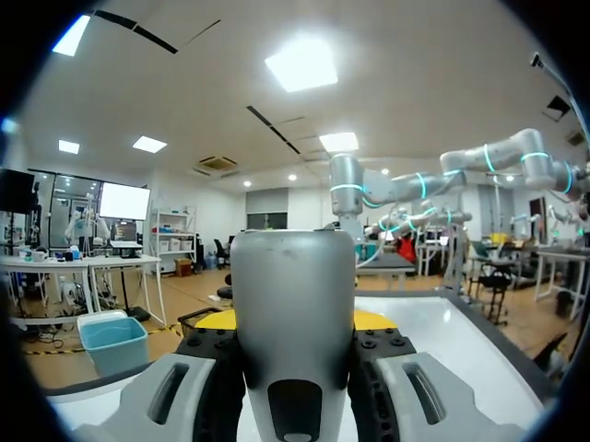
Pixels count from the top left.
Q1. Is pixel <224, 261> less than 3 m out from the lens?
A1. no

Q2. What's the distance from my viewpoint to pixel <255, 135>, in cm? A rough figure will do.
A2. The camera is 291 cm from pixel <255, 135>.

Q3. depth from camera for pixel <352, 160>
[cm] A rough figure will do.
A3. I'd say 56 cm.

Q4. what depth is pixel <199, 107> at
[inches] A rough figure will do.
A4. The camera is 77 in from pixel <199, 107>.

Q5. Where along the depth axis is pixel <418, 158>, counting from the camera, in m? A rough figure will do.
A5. The depth is 3.33 m.

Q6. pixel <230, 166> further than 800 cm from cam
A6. no

